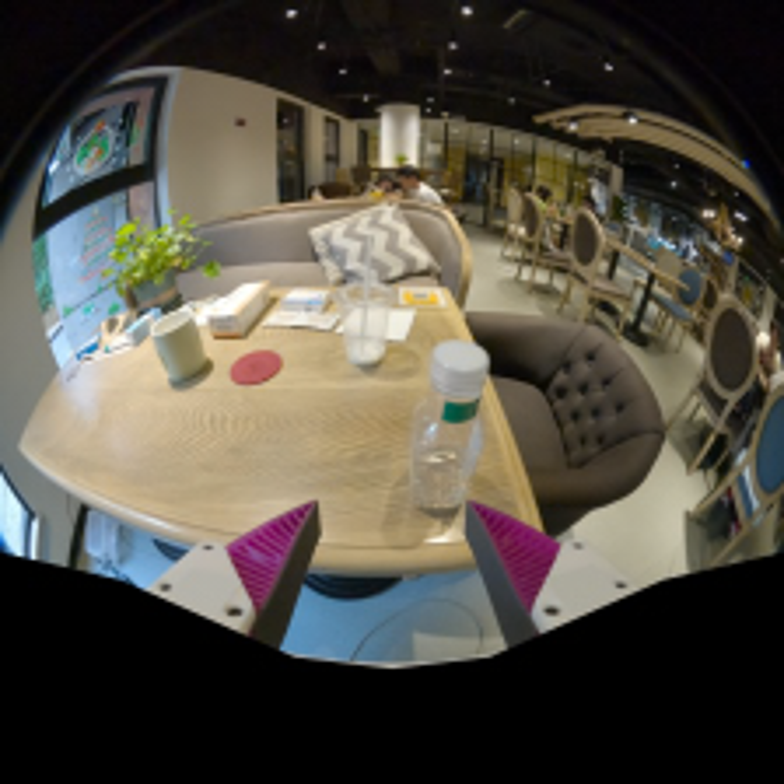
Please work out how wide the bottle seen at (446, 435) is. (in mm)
53
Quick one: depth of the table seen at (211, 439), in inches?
13.4
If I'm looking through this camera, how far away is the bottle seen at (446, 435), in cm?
22.7
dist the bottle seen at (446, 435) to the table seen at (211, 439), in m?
0.296
